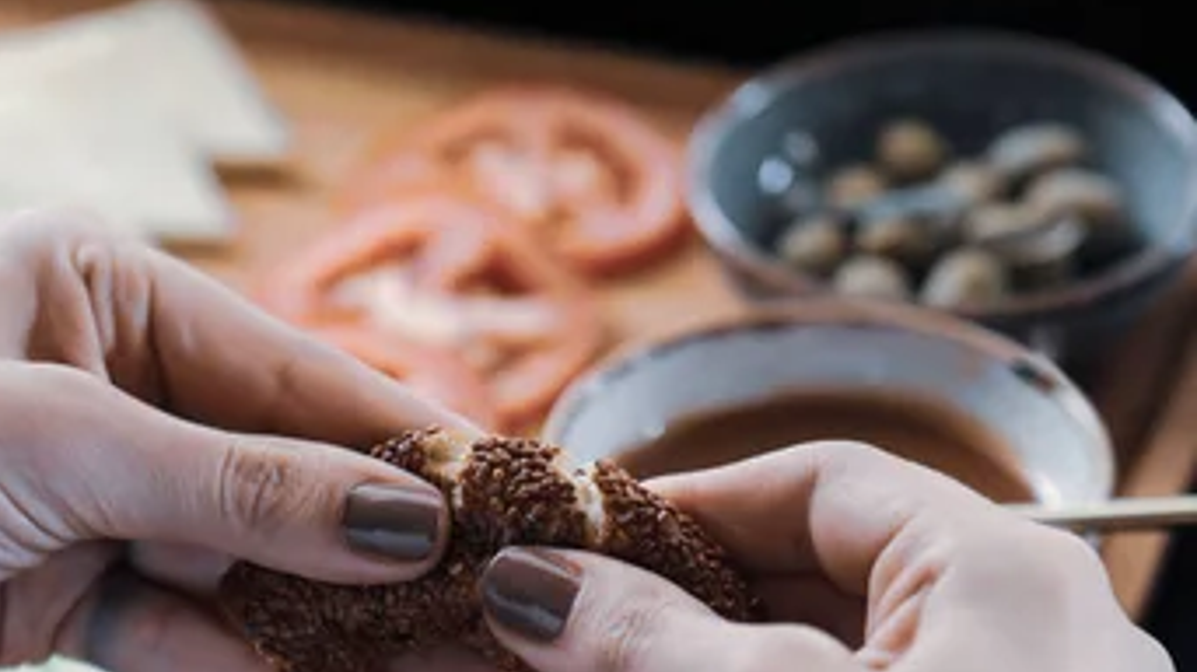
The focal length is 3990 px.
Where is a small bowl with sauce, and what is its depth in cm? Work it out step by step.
Position in the image: (841, 400)
Endpoints: (575, 386), (1100, 421)
Apparent span = sqrt((1100 - 575)^2 + (421 - 386)^2) = 526 px
Real span: about 10.7 cm
Distance from the camera = focal length * real span / apparent span = 3990 * 10.7 / 526 = 81.2 cm
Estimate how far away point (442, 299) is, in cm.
91.0
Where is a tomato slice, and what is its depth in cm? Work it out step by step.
Position in the image: (547, 173)
Endpoints: (397, 141), (684, 201)
Apparent span = sqrt((684 - 397)^2 + (201 - 141)^2) = 293 px
Real span: about 7.0 cm
Distance from the camera = focal length * real span / apparent span = 3990 * 7.0 / 293 = 95.3 cm
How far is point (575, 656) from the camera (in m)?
0.67
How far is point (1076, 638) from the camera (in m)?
0.63
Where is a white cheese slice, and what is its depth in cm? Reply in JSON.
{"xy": [141, 64], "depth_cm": 97.7}
